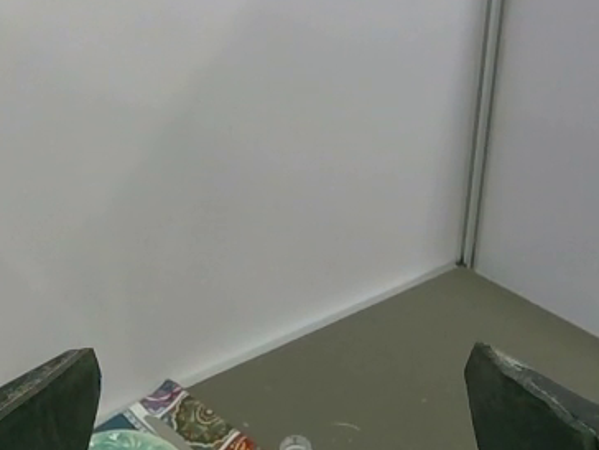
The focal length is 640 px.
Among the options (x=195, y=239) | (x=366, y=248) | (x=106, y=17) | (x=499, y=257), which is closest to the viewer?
(x=106, y=17)

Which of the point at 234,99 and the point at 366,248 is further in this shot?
the point at 366,248

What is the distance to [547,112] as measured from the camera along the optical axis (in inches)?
40.66

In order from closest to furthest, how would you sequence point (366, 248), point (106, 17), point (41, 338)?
1. point (106, 17)
2. point (41, 338)
3. point (366, 248)

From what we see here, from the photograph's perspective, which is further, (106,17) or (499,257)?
(499,257)

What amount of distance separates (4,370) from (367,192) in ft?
1.984

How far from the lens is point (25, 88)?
70.9 centimetres

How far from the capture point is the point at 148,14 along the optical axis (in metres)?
0.762

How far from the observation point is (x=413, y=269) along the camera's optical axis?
1196 mm

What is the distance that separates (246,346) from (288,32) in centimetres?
47.3

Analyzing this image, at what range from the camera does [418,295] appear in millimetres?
1138

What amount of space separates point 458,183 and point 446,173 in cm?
4.1

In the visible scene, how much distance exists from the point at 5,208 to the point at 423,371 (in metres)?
0.617

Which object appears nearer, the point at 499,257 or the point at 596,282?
the point at 596,282

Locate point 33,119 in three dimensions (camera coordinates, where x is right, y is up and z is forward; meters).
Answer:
(-0.300, 0.118, 0.724)

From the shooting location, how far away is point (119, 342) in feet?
2.905

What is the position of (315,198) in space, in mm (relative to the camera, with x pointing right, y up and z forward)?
(23, 39, 1002)

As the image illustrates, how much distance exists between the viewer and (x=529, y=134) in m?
1.069

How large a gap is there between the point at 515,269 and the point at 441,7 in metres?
0.470

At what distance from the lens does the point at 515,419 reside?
0.117m

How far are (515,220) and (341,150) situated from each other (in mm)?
360

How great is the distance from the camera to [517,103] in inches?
42.19

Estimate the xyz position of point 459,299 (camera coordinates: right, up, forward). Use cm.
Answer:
(27.8, -13.0, 112.3)
